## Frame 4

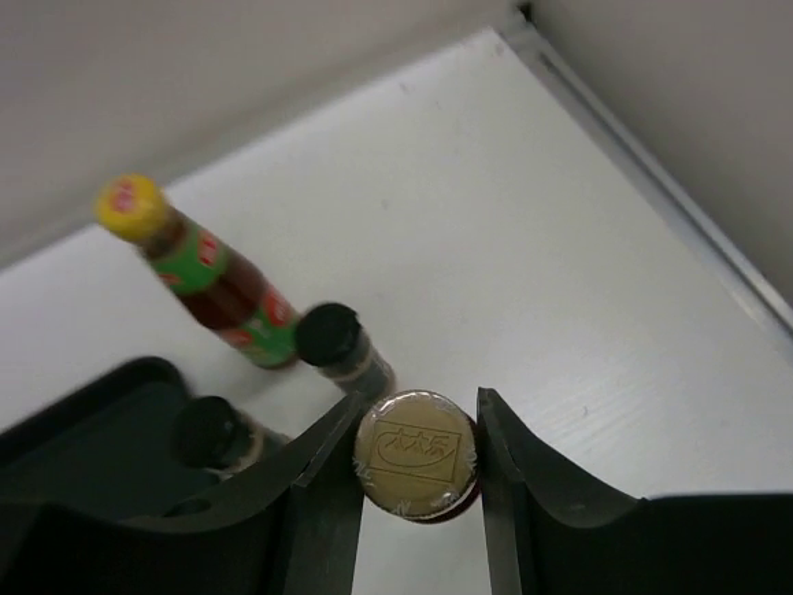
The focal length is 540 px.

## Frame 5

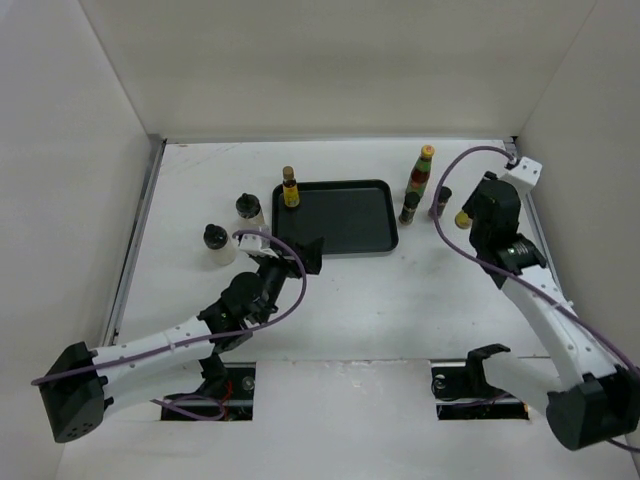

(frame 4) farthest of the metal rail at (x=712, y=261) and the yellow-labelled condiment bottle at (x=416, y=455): metal rail
